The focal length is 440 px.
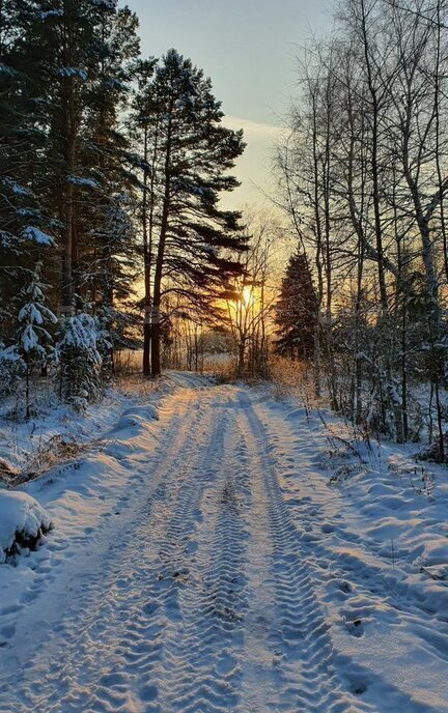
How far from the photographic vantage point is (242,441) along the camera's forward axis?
9266 mm

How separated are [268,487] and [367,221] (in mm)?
7324

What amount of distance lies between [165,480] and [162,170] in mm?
18231

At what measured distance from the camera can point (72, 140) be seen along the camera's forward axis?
41.8ft

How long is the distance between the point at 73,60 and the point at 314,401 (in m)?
12.2

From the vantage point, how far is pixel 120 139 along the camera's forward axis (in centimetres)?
1597

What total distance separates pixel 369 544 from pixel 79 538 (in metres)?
3.13

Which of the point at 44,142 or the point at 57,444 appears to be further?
the point at 44,142

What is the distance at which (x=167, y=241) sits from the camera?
22.0 metres

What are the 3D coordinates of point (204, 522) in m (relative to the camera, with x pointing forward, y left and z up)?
(5.16, 0.23, -1.97)

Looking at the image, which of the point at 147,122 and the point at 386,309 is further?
the point at 147,122

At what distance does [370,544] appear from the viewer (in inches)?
178

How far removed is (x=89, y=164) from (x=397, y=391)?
1362 centimetres

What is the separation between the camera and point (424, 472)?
20.5 feet

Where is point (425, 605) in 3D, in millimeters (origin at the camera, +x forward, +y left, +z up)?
(3475, -1606, -1986)

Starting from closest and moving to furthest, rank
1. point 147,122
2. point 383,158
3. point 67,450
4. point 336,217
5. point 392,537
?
point 392,537
point 67,450
point 383,158
point 336,217
point 147,122

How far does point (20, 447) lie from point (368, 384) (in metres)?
9.24

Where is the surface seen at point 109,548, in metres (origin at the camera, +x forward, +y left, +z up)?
(4.59, 1.21, -2.03)

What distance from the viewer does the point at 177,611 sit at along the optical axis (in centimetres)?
351

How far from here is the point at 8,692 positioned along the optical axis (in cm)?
269

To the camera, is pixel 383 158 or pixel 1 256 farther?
pixel 1 256

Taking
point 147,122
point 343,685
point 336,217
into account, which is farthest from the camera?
point 147,122

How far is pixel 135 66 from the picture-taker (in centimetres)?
1945
